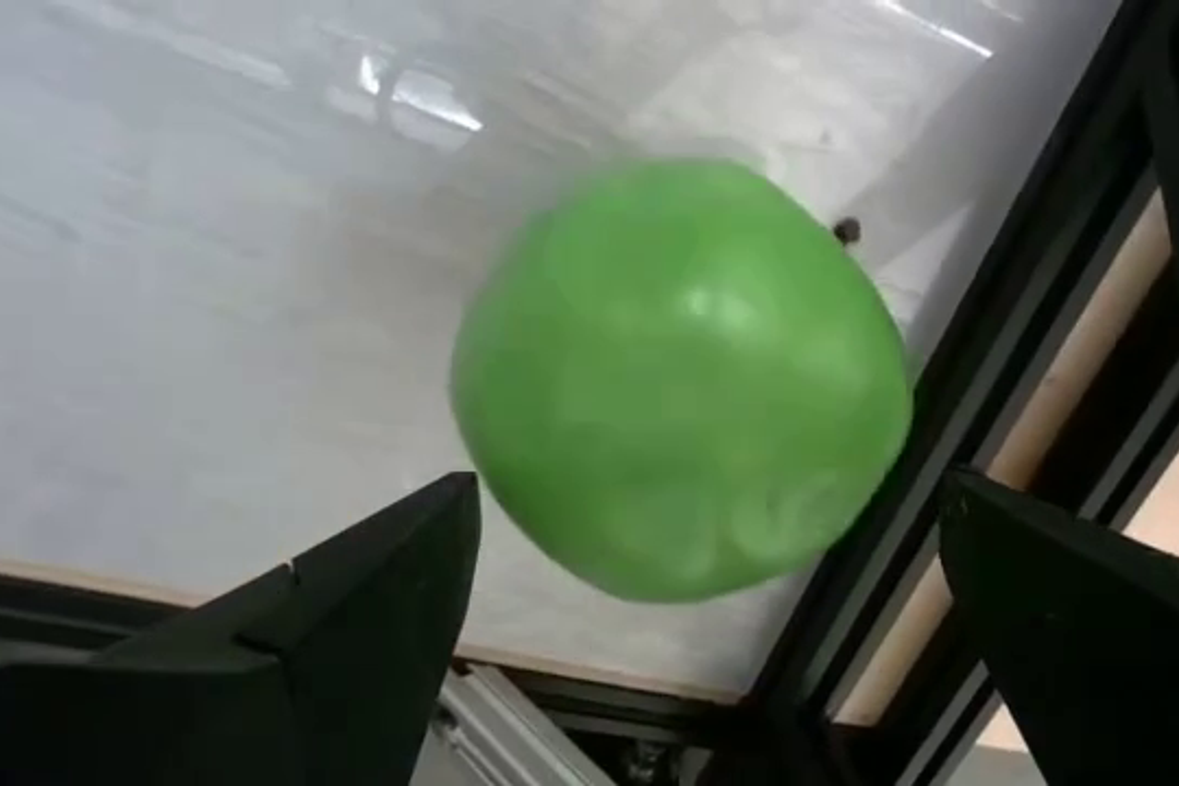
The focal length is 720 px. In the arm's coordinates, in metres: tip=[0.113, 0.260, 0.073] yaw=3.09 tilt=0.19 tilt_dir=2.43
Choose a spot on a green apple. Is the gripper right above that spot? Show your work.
Green apple: pixel (680, 376)
Going straight down, the gripper lands at: (726, 508)
Error right in the image ≈ -0.007 m
Error up in the image ≈ 0.021 m
Image right, in the arm's axes = (cos(yaw), sin(yaw)) = (cos(3.09), sin(3.09)) = (-0.999, 0.052)
Image up, in the arm's axes = (-sin(yaw), cos(yaw)) = (-0.052, -0.999)
Move = error right · image right + error up · image up = -0.007 · (-0.999, 0.052) + 0.021 · (-0.052, -0.999) = (0.006, -0.021) m
Target = tip + move = (0.113, 0.260) + (0.006, -0.021) = (0.119, 0.239) m
Distance to move = √(0.006² + (-0.021)²) = 0.022 m
Lined up (within 0.02 m)? 0.022 ≥ 0.02, so no
